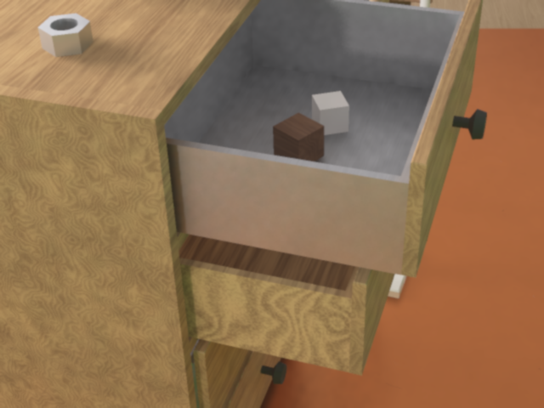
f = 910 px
The nut at pixel (65, 35) sits 768 mm from the camera.
The distance separating the nut at pixel (65, 35) and the spot at (238, 138) is roughly 208 mm.
Of the spot at (489, 102) and the cube at pixel (299, 138), the more distant from the viewpoint is the spot at (489, 102).
The camera sees the block at pixel (331, 111) at a depth of 886 mm.
The spot at (264, 379) has a depth from the camera of 1125 mm.
A string stretched from the block at pixel (331, 111) to the cube at pixel (299, 138) would measure 68 mm.
